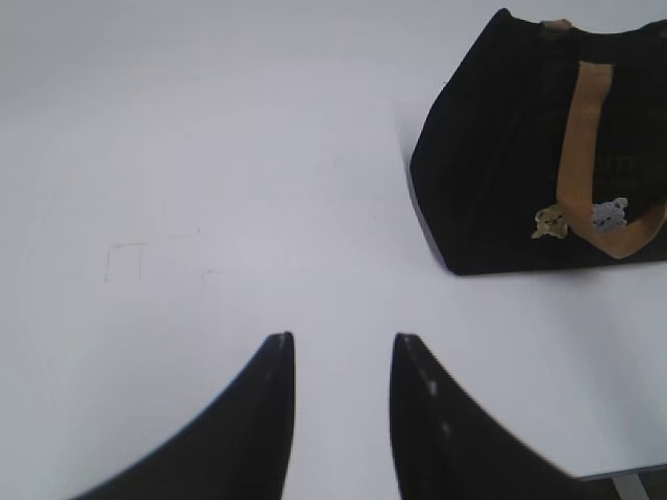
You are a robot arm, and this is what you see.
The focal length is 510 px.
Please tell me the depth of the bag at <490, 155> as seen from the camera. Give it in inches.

13.3

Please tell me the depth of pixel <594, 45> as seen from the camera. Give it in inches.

11.9

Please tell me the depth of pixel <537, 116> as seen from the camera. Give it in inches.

12.3

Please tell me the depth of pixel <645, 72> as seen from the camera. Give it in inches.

11.8

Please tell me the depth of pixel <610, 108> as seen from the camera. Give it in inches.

12.1

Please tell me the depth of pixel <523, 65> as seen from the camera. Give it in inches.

12.1

